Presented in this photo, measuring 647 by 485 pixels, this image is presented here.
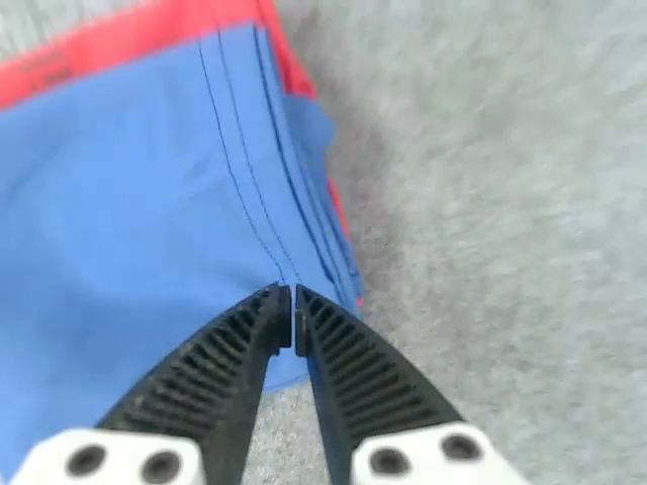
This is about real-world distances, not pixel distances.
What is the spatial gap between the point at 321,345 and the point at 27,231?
0.432 ft

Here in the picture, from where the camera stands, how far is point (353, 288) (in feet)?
0.584

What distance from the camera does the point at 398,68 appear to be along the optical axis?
0.203 meters

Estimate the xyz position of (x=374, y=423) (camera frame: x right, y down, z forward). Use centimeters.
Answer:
(1.1, 3.4, 8.5)

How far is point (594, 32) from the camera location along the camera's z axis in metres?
0.205

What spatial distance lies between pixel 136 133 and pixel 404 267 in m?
0.129

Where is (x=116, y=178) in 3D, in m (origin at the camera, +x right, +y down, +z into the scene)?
(-0.074, -0.022, 0.169)

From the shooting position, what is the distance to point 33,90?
0.175 meters

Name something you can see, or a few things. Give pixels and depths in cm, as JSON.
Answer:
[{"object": "red shirt", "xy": [120, 40], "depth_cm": 17.4}]

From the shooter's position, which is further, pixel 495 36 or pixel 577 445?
pixel 577 445

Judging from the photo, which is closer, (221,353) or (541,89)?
(221,353)

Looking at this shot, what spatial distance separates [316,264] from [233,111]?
0.061 m

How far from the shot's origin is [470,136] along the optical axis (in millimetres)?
210

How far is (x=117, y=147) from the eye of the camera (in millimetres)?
167

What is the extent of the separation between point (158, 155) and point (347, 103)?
8.6cm

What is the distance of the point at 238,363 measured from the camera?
101 mm

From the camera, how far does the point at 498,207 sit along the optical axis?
0.216 metres
